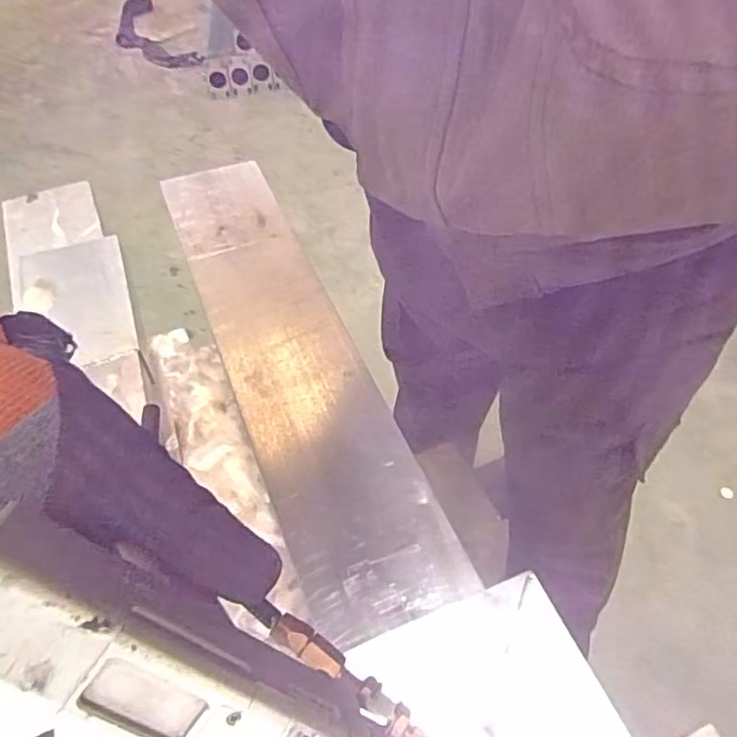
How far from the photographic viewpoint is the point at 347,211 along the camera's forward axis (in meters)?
1.92

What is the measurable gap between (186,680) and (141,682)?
0.040ft

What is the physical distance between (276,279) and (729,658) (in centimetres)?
107.4

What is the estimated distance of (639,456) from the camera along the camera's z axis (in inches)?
23.60

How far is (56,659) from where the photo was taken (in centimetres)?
16.8

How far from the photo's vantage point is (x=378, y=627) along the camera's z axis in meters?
0.36

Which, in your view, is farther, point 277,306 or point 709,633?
point 709,633

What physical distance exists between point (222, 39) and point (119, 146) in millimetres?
528

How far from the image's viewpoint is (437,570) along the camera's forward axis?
37.8 centimetres

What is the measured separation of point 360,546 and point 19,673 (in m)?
0.24

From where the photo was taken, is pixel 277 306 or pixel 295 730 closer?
pixel 295 730

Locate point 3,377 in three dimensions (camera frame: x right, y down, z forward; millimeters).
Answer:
(-126, 3, 219)

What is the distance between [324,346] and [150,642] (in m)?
0.33

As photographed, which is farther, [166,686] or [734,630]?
[734,630]

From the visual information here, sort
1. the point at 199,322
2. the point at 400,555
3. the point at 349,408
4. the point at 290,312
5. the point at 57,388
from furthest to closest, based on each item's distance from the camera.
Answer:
the point at 199,322
the point at 290,312
the point at 349,408
the point at 400,555
the point at 57,388

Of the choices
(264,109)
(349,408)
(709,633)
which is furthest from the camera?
(264,109)

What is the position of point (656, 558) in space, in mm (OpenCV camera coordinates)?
(543, 358, 1168)

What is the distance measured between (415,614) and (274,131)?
78.81 inches

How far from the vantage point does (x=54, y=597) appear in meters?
0.17

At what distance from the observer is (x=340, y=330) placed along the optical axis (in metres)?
0.50

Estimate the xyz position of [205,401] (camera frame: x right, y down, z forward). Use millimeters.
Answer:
(-168, 34, 648)

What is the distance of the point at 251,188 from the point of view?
2.030 feet

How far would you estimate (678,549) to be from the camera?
3.884 feet
